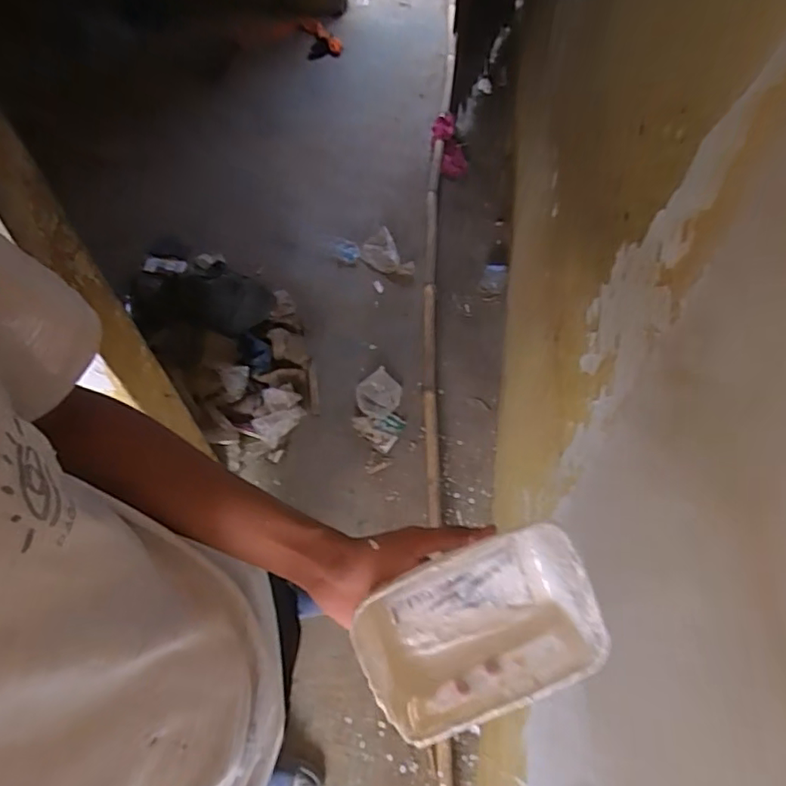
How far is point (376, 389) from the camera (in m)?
1.72
